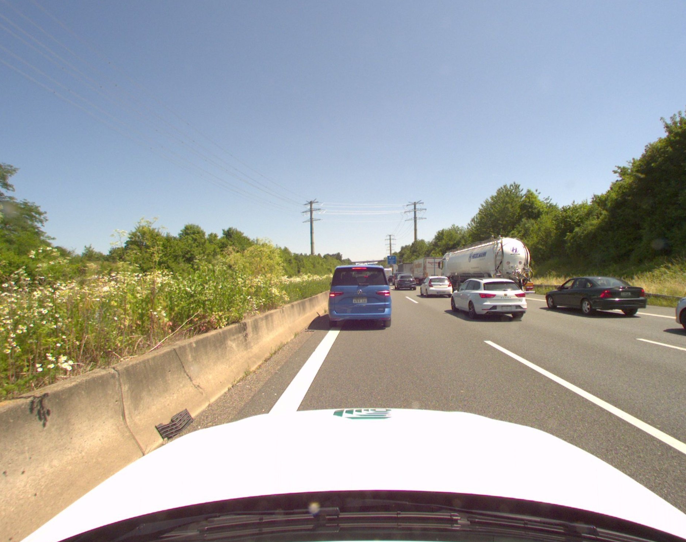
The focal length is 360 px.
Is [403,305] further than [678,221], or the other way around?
[678,221]

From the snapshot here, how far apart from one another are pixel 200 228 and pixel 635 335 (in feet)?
238

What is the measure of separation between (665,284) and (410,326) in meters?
16.7

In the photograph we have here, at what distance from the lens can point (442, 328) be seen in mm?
10035

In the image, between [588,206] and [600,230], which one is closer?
[600,230]

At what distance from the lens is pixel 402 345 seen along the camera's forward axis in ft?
25.1

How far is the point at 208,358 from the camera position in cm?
470

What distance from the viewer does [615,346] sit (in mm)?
7124

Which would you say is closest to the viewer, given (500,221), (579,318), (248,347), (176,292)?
(176,292)

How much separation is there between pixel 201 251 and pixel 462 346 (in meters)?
57.1

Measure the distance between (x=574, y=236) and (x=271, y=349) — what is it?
116 feet

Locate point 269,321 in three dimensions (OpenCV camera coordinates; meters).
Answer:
(-1.54, 1.04, 7.51)

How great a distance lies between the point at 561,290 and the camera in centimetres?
1437

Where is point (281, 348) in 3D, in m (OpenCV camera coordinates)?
(-1.29, 1.62, 7.57)

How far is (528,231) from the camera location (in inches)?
1953

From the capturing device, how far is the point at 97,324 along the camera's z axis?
3.79m

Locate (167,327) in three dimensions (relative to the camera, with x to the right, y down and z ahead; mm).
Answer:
(-2287, 726, 4741)

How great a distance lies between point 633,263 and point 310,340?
2748 cm

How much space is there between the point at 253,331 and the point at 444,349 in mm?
3808

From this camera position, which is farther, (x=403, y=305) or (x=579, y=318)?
(x=403, y=305)

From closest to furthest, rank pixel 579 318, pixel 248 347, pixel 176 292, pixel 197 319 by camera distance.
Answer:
pixel 197 319 → pixel 176 292 → pixel 248 347 → pixel 579 318

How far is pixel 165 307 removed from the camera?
192 inches

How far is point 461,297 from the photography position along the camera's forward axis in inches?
537
